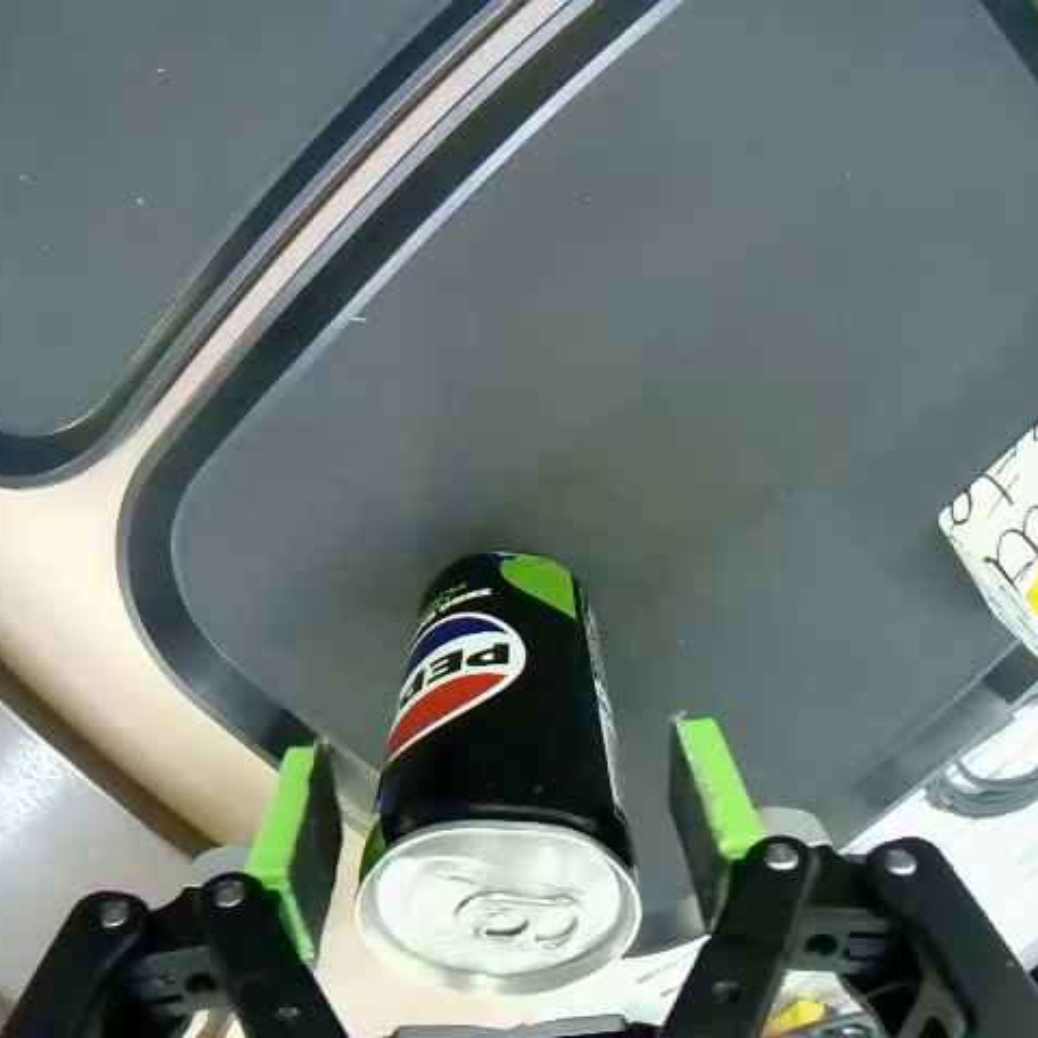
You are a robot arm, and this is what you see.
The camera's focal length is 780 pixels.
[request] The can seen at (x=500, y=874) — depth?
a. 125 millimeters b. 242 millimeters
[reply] a
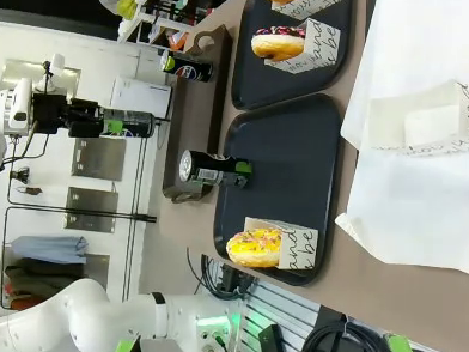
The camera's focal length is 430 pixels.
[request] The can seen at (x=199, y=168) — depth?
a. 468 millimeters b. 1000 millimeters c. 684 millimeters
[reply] c
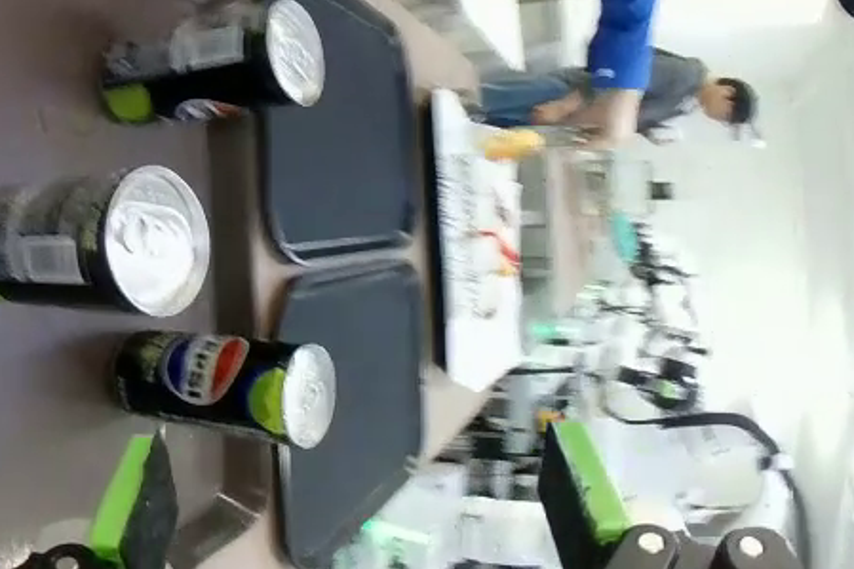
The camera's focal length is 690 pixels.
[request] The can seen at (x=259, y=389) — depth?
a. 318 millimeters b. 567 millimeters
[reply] a
